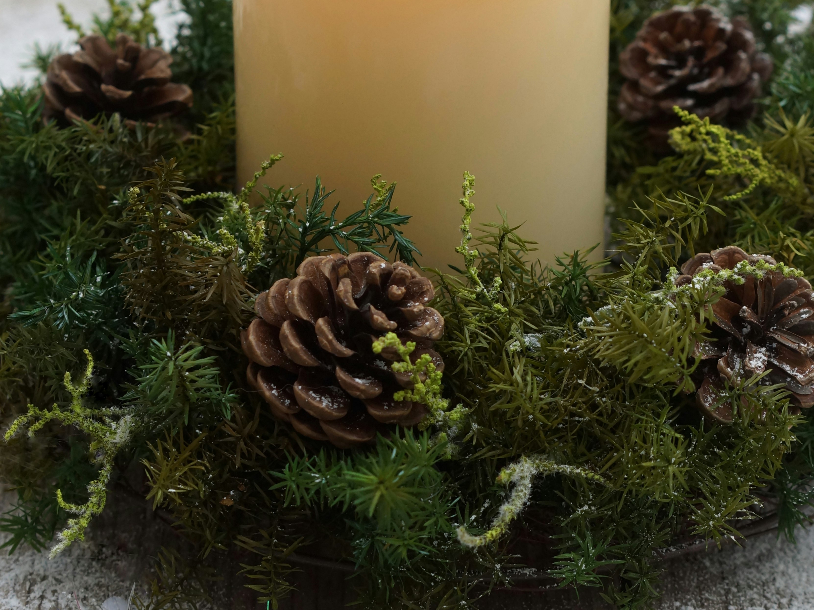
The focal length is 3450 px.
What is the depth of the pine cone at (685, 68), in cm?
76.3
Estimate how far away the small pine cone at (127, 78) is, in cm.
74.6
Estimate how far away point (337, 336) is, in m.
0.662
